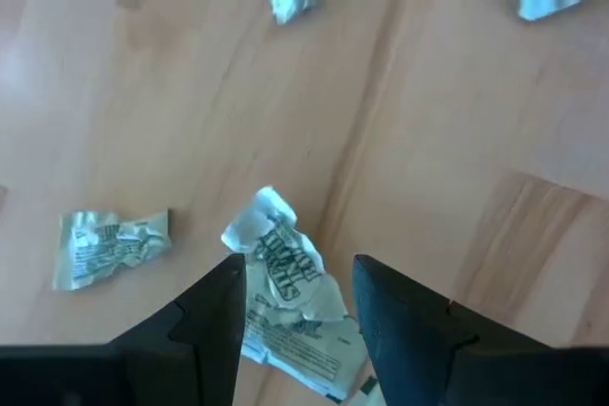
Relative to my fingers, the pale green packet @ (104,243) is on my left.
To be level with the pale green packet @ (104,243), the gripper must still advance 4.1 cm.
